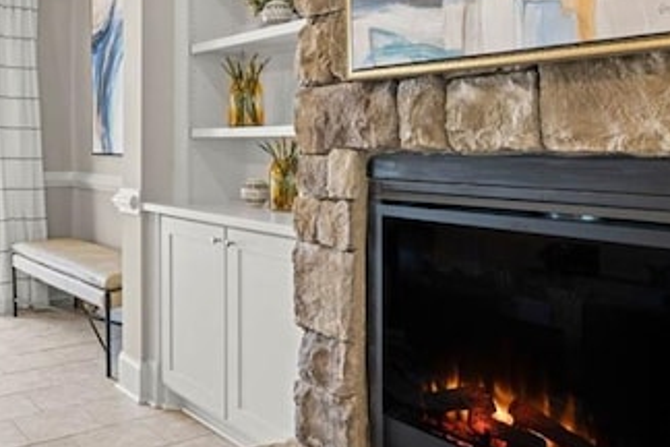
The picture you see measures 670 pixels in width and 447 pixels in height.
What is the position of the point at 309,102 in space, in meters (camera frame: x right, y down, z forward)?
(-0.08, -0.35, 2.13)

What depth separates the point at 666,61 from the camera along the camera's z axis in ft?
4.58

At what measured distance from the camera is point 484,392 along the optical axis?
1.88m

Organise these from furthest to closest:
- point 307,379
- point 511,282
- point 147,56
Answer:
1. point 147,56
2. point 307,379
3. point 511,282

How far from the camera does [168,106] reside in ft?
11.4

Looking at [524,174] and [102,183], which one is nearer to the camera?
[524,174]

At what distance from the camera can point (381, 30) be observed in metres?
1.83

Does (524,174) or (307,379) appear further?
(307,379)

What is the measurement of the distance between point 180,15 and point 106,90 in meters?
1.84

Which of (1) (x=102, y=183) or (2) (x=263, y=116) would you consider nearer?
(2) (x=263, y=116)

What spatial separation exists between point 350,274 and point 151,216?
165 centimetres

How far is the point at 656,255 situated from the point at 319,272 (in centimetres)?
92

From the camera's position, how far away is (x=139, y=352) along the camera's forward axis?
3.55 metres

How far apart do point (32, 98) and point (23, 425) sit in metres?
2.82

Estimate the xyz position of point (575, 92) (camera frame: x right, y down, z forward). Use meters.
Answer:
(0.48, -0.27, 1.52)

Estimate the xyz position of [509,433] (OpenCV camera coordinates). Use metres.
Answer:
(0.40, 0.48, 1.83)

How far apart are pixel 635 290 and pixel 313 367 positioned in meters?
0.95

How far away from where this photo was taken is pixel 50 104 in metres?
5.48

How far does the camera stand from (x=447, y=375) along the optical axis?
1942 mm

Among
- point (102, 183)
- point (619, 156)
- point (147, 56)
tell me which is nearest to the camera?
point (619, 156)

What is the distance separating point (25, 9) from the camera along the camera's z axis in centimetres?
514

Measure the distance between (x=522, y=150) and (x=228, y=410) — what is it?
1858 millimetres

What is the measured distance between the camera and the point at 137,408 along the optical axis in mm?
3475
